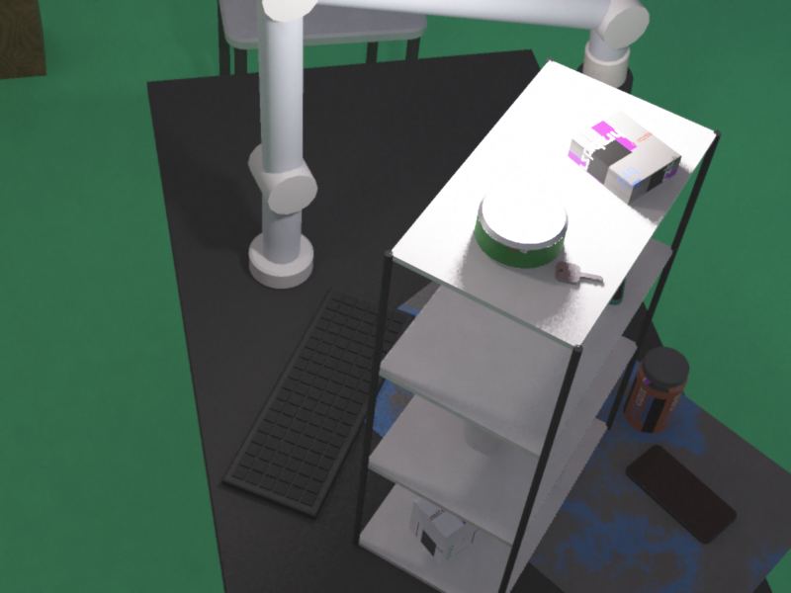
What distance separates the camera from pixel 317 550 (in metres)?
1.59

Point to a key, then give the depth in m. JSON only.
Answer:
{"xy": [572, 274], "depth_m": 1.180}

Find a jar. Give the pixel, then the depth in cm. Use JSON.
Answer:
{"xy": [656, 389], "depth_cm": 166.6}

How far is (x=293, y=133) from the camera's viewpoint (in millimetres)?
1652

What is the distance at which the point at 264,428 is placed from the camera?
1.68m

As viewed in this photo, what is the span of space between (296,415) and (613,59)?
66.9 centimetres

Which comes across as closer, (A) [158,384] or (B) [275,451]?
(B) [275,451]

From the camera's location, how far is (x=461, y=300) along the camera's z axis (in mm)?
1389

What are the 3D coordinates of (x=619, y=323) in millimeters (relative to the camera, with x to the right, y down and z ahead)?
(243, 29, 1387)

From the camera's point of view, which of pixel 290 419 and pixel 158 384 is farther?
pixel 158 384

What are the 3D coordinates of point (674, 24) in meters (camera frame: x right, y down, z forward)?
(0.786, -0.766, 3.598)

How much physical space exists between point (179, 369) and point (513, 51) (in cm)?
99.5

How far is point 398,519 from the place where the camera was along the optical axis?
63.83 inches

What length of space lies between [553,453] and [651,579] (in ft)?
0.81

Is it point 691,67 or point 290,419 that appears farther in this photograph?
point 691,67

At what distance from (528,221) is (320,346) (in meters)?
0.66

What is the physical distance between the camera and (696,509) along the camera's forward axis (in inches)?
65.53

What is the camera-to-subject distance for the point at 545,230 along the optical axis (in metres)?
1.17

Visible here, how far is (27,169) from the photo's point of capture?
303.7 centimetres
